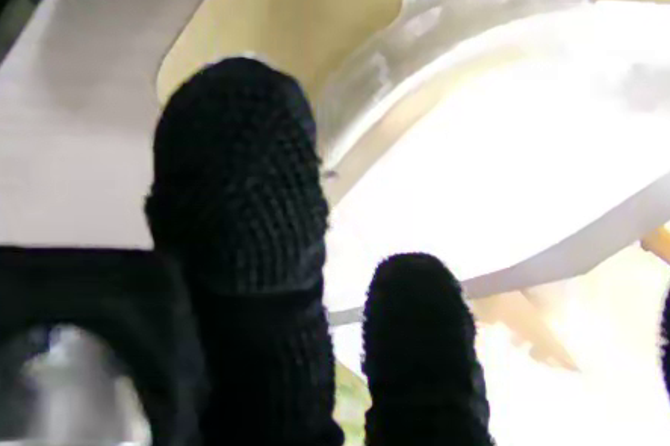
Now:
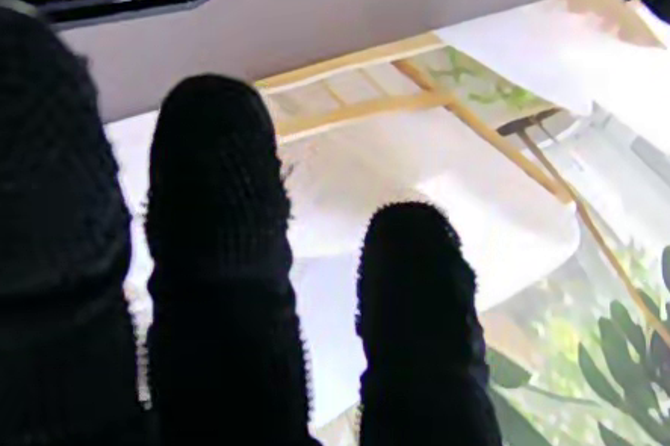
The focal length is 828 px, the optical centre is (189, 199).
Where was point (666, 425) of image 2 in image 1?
out of view
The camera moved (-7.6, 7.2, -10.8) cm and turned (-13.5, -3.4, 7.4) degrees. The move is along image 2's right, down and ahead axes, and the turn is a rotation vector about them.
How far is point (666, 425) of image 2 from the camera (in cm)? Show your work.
Same point in image 1: out of view, so can't triangulate
Depth ≈ 46.3 cm
